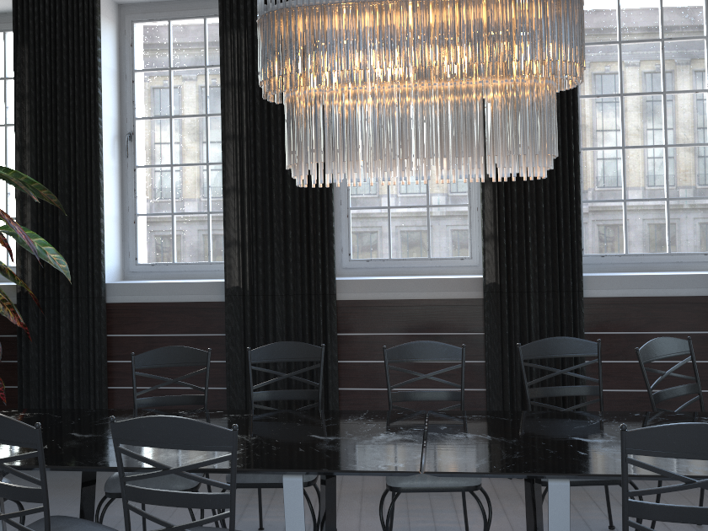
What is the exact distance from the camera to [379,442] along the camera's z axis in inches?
113

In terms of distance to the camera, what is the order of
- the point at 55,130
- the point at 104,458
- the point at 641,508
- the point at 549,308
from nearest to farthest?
the point at 641,508, the point at 104,458, the point at 549,308, the point at 55,130

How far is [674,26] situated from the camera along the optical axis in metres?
4.78

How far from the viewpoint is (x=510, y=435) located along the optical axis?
293 cm

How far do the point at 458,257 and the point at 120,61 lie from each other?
2.78 m

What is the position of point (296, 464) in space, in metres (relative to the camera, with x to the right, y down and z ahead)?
(-0.20, 0.68, 2.61)

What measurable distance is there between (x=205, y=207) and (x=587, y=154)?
8.65ft

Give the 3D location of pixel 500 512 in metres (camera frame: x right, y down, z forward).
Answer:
(0.77, 1.31, 4.04)

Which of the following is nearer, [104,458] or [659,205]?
[104,458]

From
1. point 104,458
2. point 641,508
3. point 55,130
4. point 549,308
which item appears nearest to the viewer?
point 641,508

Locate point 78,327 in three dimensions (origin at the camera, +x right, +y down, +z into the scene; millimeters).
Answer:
(-1828, 410, 4979)

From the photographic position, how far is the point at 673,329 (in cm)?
451

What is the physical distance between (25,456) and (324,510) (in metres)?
1.38

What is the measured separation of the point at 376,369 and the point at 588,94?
2268 millimetres

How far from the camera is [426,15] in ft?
8.77

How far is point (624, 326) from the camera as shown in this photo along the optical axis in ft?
14.9

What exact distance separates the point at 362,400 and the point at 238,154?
1.75m

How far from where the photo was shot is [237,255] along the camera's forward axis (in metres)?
4.82

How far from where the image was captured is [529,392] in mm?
3741

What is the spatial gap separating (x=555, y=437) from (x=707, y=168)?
2.75 metres

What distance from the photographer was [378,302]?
187 inches

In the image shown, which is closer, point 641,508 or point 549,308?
point 641,508

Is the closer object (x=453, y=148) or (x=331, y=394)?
(x=453, y=148)
